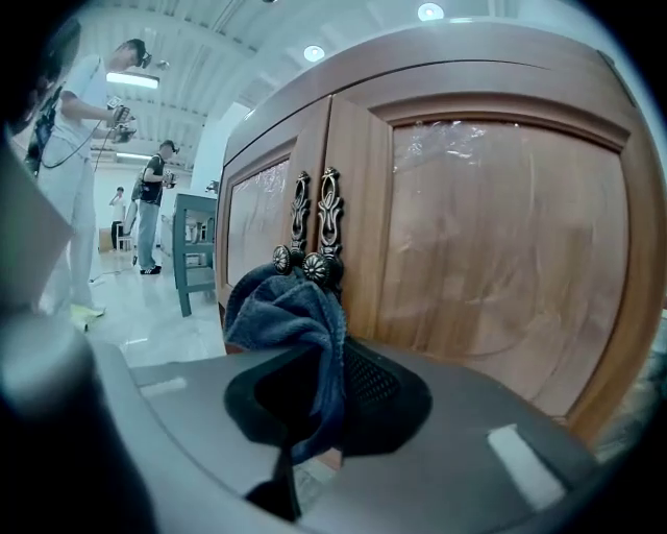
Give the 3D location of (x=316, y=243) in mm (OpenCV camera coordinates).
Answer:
(-17, -16, 136)

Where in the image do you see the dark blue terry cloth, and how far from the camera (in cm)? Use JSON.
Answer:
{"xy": [292, 312], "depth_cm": 10.0}

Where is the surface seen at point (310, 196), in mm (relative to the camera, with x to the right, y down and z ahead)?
(-23, -60, 137)

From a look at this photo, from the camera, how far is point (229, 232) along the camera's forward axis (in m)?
0.251

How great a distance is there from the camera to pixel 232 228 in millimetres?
243

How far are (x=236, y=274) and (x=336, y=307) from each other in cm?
22.1

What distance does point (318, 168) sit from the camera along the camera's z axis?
12.4 centimetres

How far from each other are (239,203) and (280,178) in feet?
0.383

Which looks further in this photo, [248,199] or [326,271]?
[248,199]

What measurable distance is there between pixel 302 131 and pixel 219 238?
0.840 ft

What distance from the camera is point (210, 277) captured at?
99.4 centimetres

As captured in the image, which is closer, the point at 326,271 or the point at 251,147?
the point at 326,271

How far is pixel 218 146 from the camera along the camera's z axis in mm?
2330

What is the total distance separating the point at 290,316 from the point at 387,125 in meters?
0.150

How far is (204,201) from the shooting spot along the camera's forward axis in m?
0.780

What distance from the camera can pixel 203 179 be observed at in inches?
87.71

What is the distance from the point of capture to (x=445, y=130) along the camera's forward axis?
0.070m

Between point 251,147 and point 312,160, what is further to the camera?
point 251,147
